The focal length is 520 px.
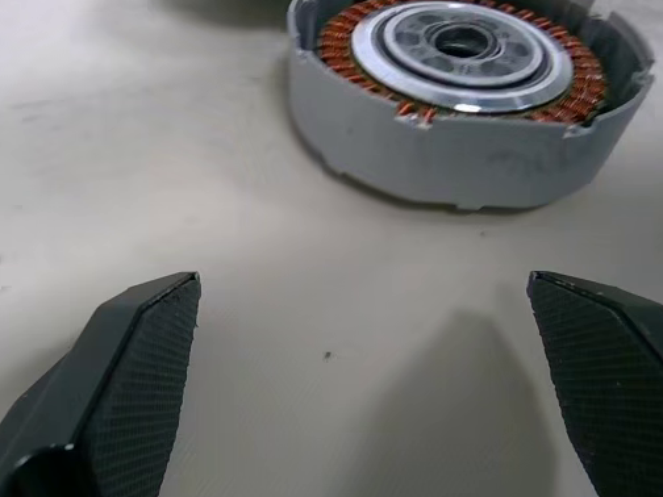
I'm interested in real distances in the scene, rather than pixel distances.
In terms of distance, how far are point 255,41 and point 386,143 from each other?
0.09m

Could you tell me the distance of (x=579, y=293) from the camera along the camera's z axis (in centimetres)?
8.6

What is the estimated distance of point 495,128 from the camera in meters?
0.10

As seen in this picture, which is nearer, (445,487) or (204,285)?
(445,487)

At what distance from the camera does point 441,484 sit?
8.3 centimetres

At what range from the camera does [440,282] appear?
0.361ft

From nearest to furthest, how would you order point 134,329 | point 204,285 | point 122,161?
1. point 134,329
2. point 204,285
3. point 122,161

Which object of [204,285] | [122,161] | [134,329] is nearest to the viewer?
[134,329]

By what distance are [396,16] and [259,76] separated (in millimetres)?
45

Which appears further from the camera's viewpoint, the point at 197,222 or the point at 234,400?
the point at 197,222

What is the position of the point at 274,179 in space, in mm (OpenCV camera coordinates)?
(-14, -17, 129)

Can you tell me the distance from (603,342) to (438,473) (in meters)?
0.03

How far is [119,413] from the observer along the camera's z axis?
0.07 metres

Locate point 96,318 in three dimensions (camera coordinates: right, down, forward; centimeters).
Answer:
(-3.5, 1.1, 7.7)

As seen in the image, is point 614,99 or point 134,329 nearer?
point 134,329

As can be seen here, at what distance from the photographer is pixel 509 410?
9.1cm

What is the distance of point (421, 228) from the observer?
12.0 cm

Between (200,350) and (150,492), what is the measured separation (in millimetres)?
26

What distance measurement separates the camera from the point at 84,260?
0.350ft

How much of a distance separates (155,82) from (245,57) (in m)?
0.03

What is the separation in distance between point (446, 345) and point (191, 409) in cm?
4.8

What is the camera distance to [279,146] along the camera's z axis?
137 millimetres

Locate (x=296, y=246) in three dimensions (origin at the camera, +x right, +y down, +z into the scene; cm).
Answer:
(-0.8, 0.0, 11.4)
